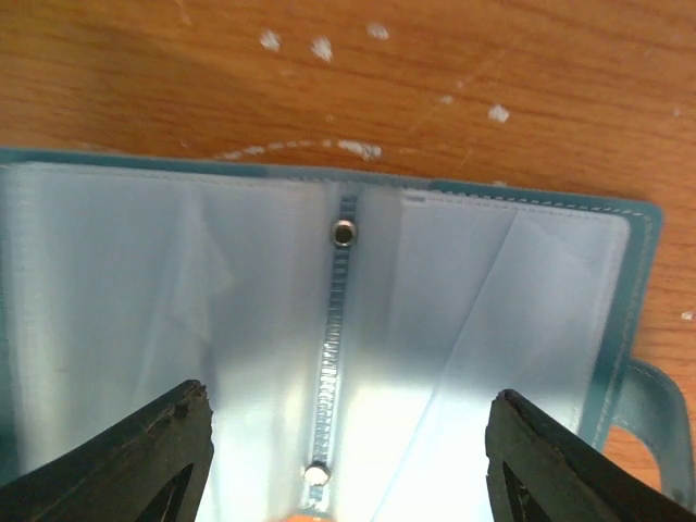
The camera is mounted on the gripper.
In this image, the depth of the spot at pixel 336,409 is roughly 11.9 centimetres.
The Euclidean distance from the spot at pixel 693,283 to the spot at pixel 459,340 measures 6.4 centimetres.
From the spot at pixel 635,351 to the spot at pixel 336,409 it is 8.5 centimetres.
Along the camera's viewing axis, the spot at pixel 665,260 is 11.0 centimetres out.
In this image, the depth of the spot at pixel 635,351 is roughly 11.7 centimetres.
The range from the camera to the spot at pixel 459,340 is 11.1 centimetres.
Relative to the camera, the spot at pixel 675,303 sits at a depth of 11.3 centimetres.
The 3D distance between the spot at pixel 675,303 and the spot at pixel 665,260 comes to 1.3 centimetres.
